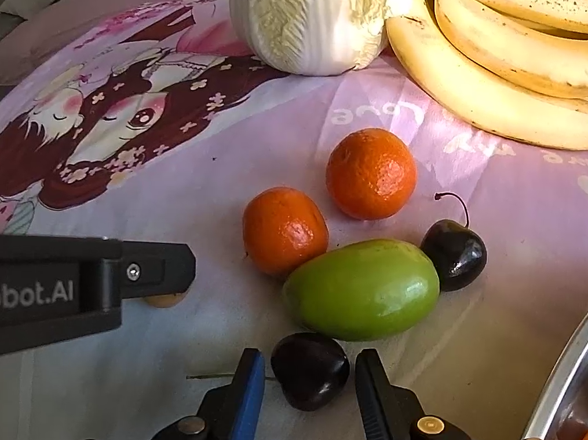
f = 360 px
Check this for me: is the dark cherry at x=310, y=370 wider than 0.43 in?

Yes.

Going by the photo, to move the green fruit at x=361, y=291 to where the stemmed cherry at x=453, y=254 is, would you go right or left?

Right.

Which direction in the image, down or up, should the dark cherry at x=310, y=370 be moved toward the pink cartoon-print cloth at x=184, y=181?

Up.

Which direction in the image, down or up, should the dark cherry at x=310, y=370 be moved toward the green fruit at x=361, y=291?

Up.

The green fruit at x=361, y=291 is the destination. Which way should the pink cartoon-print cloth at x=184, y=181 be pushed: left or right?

Right.

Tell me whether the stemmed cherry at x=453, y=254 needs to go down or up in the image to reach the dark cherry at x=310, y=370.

Down.

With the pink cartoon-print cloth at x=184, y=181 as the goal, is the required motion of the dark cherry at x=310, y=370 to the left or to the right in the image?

Left.

